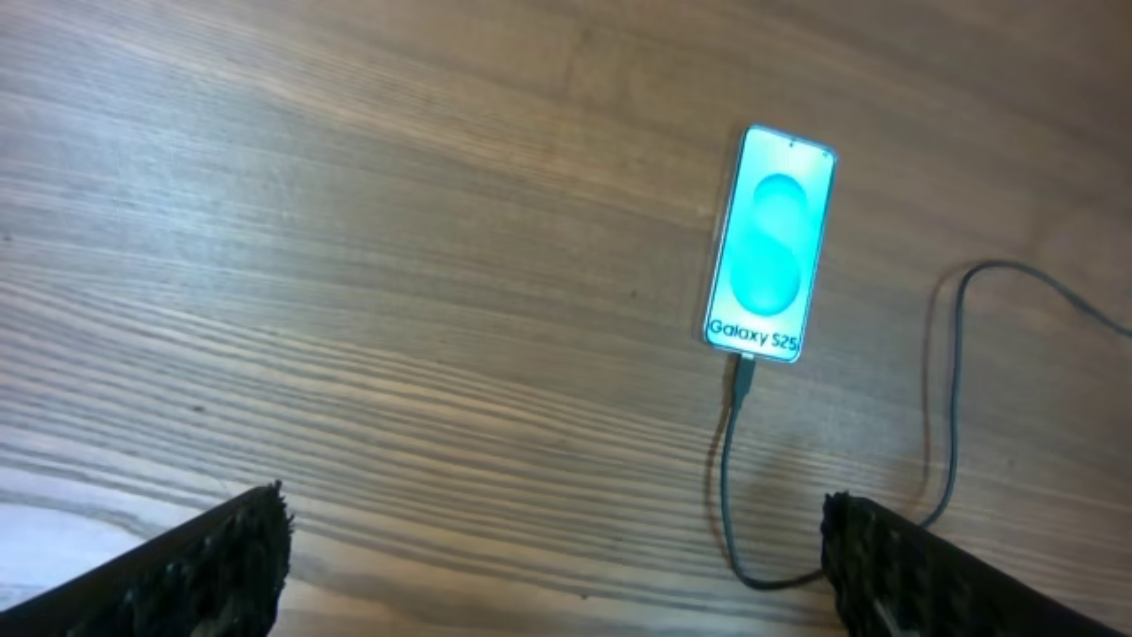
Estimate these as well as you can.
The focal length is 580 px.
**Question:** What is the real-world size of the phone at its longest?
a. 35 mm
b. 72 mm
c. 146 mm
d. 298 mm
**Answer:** c

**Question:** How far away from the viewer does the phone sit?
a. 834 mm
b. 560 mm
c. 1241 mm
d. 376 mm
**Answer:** d

